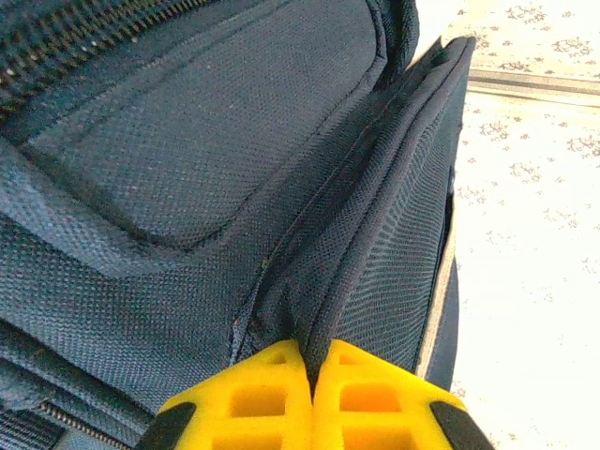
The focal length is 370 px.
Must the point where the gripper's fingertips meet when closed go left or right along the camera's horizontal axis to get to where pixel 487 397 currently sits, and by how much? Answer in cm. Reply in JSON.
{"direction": "right", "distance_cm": 25.3}

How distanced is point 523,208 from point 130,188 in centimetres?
60.2

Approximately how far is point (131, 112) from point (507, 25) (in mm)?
594

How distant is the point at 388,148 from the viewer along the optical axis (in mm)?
110

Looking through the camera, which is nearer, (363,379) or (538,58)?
(363,379)

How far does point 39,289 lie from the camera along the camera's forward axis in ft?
0.23

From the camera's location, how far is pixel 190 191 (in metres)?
0.08

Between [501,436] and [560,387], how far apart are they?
10.1 cm

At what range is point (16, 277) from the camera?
0.07 meters

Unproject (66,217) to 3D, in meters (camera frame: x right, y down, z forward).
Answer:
(-0.042, -0.002, 0.064)

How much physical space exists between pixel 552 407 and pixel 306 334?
21.77 inches

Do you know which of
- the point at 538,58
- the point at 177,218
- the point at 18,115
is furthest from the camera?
the point at 538,58

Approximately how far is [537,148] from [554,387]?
0.35m

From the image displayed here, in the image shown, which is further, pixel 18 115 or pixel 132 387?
pixel 132 387

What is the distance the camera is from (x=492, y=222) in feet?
1.84

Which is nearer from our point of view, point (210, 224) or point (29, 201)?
point (29, 201)

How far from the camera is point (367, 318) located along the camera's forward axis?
0.10m

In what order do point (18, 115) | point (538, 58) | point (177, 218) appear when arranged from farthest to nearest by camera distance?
1. point (538, 58)
2. point (177, 218)
3. point (18, 115)

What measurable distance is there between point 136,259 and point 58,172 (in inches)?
0.82

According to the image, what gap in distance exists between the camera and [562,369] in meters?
0.48

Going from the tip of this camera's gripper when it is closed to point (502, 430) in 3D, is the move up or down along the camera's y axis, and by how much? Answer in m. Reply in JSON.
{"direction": "down", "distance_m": 0.241}

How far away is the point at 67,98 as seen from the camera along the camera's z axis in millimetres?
64

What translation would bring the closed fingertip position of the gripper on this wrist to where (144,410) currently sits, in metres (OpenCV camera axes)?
(-0.044, 0.014, 0.004)

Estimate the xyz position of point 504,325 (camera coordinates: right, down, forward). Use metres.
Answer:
(0.286, 0.143, 0.520)

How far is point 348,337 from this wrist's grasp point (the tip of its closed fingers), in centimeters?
1.2

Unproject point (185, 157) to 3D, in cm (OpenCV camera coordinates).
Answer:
(-2.6, -1.5, 8.0)

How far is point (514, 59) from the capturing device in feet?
1.83
